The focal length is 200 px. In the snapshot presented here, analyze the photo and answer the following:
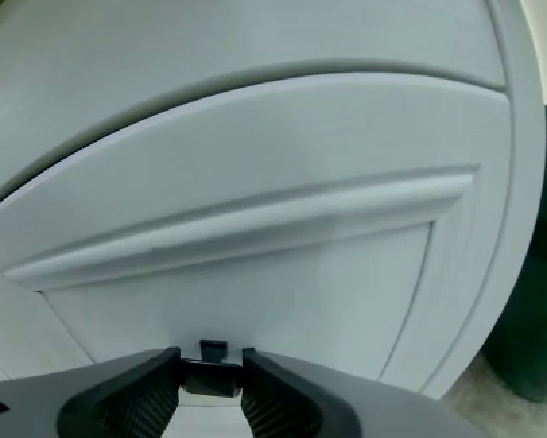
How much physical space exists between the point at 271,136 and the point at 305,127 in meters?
0.012

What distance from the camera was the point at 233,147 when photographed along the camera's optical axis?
0.066 metres

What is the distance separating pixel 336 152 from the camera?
0.071 m

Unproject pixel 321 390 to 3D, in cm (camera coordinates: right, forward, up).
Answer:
(1.9, 5.3, -5.3)

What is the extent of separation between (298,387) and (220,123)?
0.298 feet

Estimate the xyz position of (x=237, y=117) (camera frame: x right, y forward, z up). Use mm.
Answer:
(-10, 63, 33)

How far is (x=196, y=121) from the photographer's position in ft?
0.202

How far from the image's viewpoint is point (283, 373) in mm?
66

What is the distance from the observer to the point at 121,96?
0.184 feet

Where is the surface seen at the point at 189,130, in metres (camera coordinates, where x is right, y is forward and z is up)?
(-0.027, 0.062, 0.031)

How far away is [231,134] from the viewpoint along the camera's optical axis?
6.5cm

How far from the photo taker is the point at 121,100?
56 millimetres

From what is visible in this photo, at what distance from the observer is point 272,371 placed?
0.069m

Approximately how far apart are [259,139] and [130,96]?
51 mm

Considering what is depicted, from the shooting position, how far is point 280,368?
0.072 meters

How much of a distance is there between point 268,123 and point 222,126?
15mm
